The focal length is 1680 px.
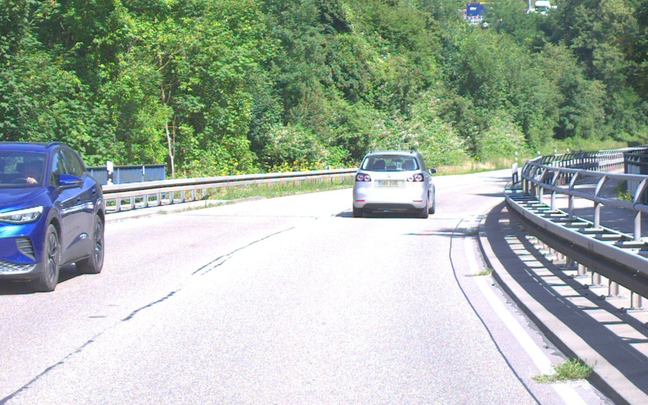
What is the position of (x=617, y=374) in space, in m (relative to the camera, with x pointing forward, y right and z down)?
(10.73, 1.88, 1.09)

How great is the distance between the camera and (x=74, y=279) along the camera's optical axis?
18645 mm

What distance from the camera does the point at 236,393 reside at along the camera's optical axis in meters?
10.3

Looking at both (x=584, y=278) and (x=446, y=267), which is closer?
(x=584, y=278)

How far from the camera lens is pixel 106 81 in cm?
4437

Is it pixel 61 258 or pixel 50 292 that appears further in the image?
pixel 61 258

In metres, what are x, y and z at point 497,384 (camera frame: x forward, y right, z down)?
(10.96, 1.13, 1.18)

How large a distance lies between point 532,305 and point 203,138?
42047mm

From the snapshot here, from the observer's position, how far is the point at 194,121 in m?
57.1

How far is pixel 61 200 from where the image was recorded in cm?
1823

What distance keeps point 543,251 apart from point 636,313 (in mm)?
8413

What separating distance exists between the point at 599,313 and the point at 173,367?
457cm

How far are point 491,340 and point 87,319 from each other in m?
3.55

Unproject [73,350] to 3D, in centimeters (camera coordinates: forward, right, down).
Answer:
(1231, -184, 108)

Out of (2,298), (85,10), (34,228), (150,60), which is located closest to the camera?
(2,298)

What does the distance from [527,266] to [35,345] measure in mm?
8670

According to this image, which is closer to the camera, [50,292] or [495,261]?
[50,292]

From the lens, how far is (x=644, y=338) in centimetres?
1257

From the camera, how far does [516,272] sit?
19.3m

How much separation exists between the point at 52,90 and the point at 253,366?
1145 inches

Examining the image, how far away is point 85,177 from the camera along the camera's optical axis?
19359mm

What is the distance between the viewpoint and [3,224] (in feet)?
59.2

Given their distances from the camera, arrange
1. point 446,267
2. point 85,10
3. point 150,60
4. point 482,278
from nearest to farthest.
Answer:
point 482,278
point 446,267
point 85,10
point 150,60
